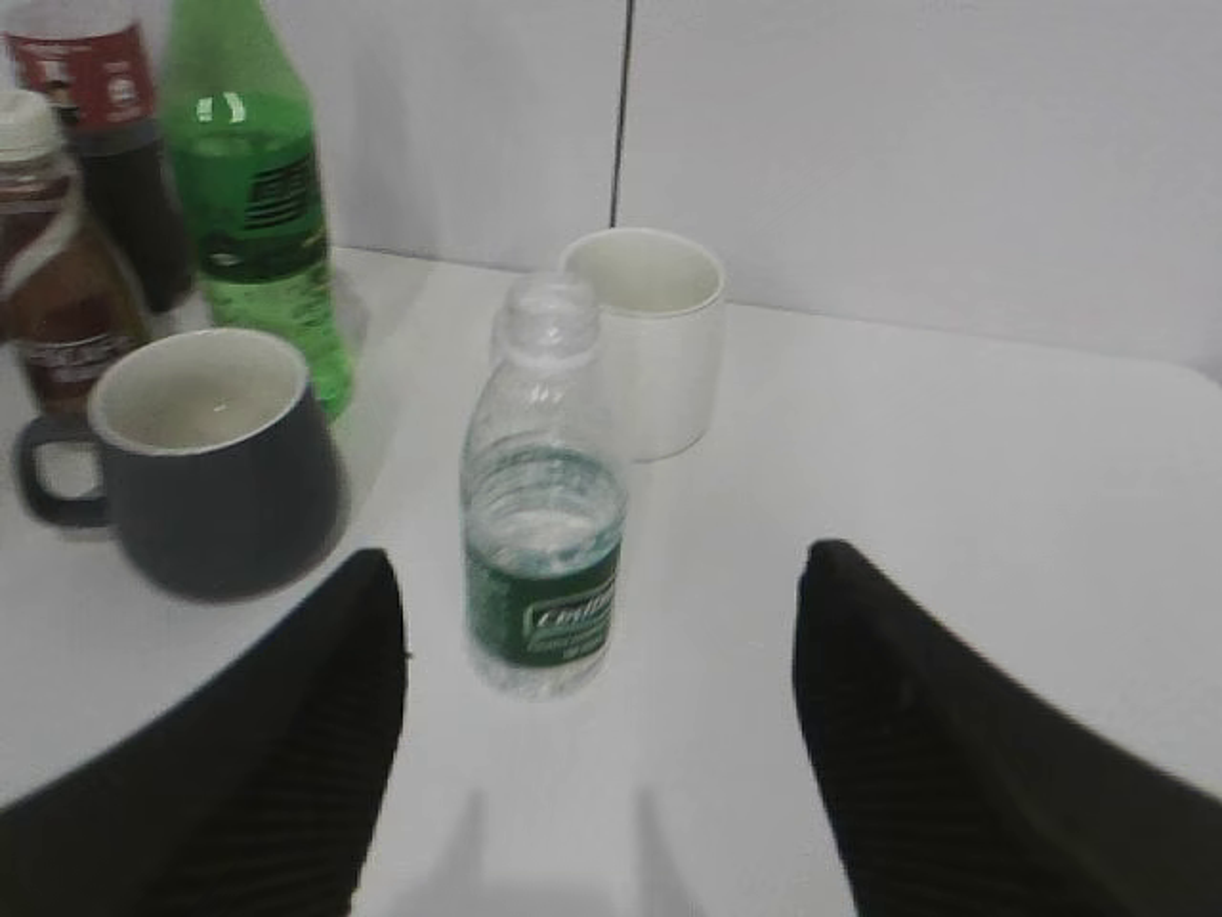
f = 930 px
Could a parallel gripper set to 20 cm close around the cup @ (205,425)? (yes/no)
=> yes
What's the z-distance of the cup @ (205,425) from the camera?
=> 394 mm
